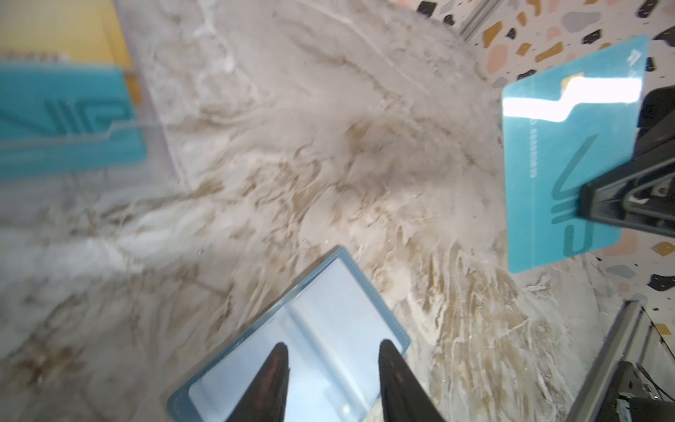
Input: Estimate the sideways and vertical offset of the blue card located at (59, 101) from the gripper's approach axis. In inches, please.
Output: 5.8 inches left, then 3.3 inches up
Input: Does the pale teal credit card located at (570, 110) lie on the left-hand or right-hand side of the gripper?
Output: right
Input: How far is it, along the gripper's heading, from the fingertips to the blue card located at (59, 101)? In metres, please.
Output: 0.080 metres
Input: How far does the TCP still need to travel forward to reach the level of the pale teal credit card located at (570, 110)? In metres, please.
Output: 0.044 metres
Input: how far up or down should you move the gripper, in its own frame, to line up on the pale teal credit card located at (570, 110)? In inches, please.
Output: 3.2 inches up
